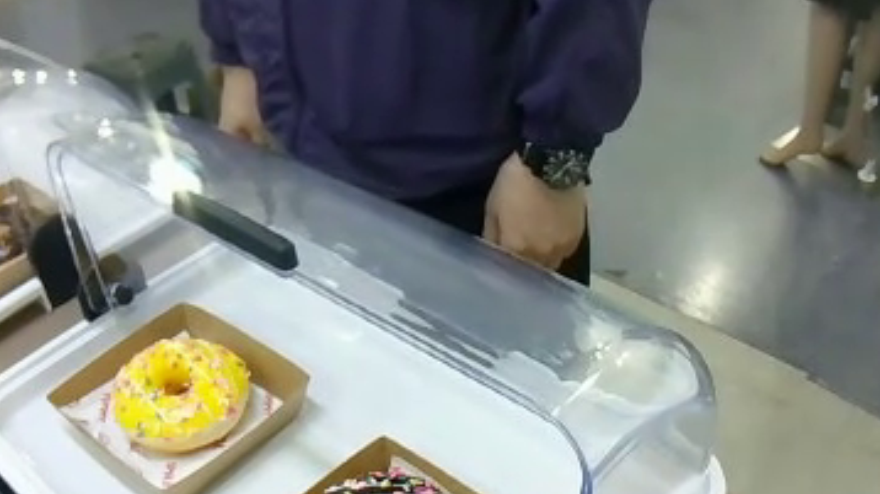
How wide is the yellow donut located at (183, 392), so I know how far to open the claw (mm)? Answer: about 92 millimetres
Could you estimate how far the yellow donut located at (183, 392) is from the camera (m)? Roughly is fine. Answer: about 0.60 metres
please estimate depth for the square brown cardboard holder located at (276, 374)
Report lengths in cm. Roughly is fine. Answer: about 60 centimetres
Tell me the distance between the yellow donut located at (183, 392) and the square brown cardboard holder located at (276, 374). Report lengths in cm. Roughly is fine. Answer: about 7 centimetres
